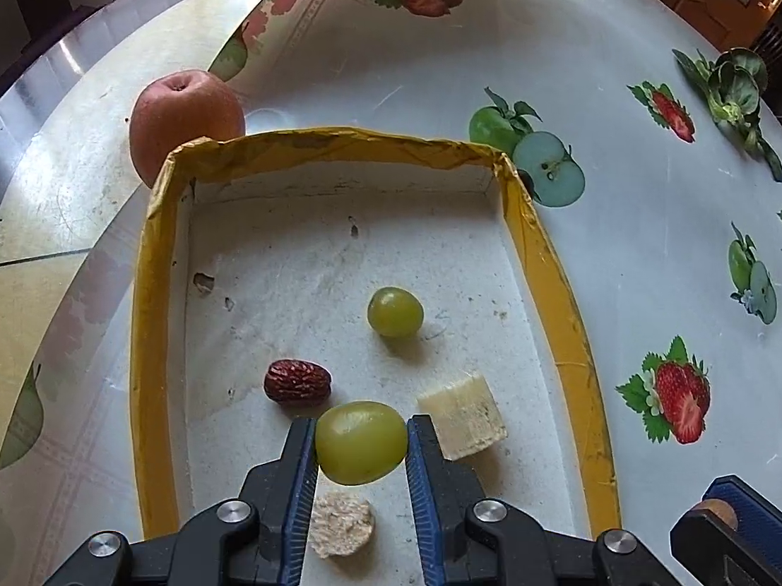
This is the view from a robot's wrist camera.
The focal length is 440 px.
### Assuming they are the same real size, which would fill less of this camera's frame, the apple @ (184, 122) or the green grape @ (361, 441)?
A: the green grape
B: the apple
B: the apple

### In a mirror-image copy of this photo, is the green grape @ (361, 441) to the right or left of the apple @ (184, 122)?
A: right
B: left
B: left

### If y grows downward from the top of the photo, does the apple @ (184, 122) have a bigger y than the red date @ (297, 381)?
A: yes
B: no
B: no

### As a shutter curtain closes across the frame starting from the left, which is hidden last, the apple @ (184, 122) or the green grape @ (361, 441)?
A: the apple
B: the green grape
B: the green grape

